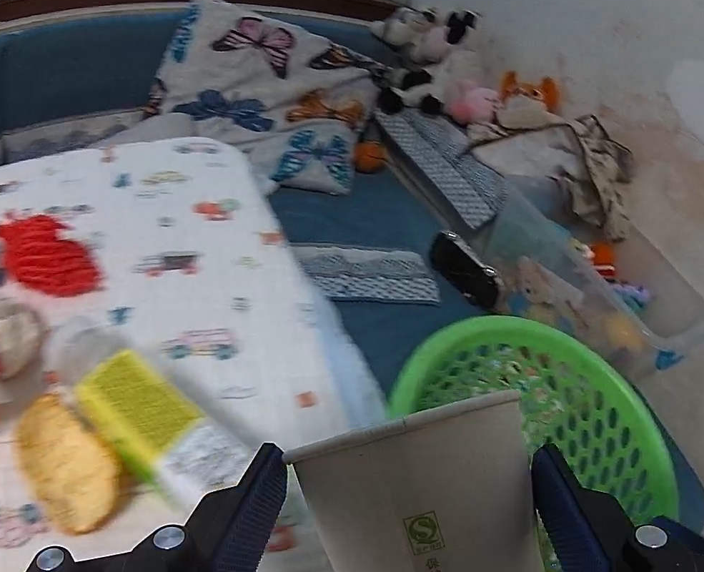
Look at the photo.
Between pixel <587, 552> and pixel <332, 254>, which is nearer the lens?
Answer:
pixel <587, 552>
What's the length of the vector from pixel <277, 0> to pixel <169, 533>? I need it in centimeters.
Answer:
155.2 cm
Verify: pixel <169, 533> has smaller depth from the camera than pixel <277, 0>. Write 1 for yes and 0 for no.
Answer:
1
